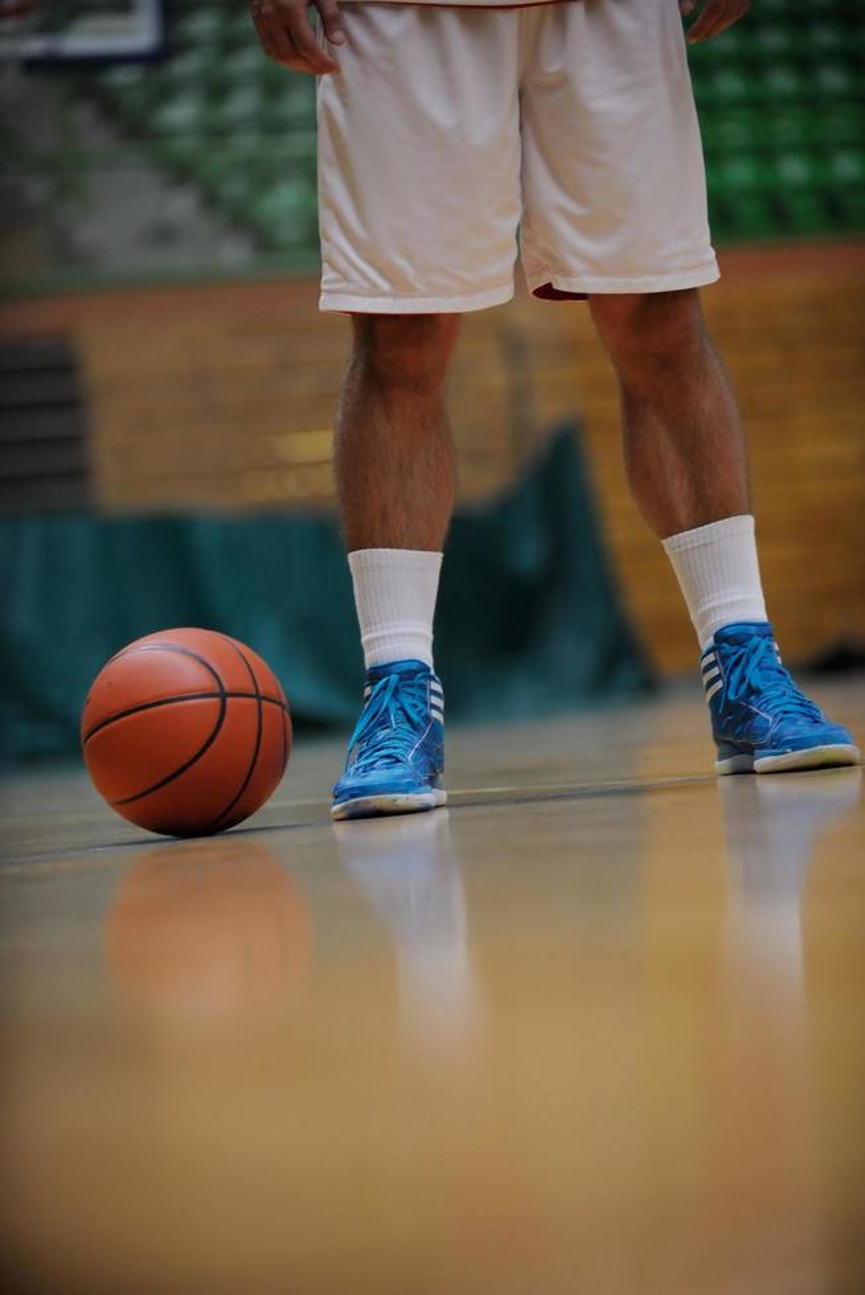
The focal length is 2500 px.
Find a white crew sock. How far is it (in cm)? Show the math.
Position in the image: (718, 574)
Edge pixels: (712, 522), (722, 628)
Size in the image = √((722 - 712)² + (628 - 522)²) = 106 px
True size ≈ 13.3 cm
Depth = focal length × true size / size in the image = 2500 × 13.3 / 106 = 313.7 cm
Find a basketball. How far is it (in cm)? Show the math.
Position in the image: (187, 732)
Edge pixels: (81, 735), (290, 730)
Size in the image = √((290 - 81)² + (735 - 730)²) = 209 px
True size ≈ 23.5 cm
Depth = focal length × true size / size in the image = 2500 × 23.5 / 209 = 281.1 cm
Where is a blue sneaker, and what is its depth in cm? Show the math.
Position in the image: (396, 745)
Edge pixels: (377, 813), (417, 661)
Size in the image = √((417 - 377)² + (813 - 661)²) = 157 px
True size ≈ 18.4 cm
Depth = focal length × true size / size in the image = 2500 × 18.4 / 157 = 293.0 cm
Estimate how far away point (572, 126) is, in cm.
302.4
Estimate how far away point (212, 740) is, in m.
2.779
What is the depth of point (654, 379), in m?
3.151
